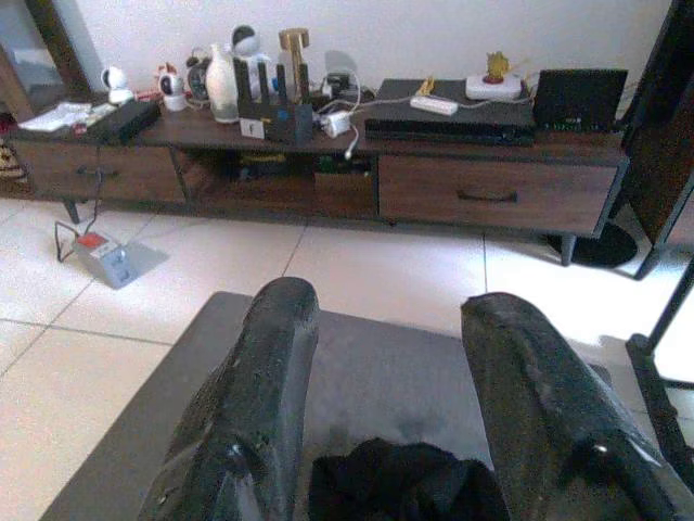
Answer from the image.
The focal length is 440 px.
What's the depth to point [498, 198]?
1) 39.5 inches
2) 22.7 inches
1)
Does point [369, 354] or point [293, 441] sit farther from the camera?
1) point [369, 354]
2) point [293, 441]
1)
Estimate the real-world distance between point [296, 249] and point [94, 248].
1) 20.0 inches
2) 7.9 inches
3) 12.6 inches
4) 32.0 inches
1)
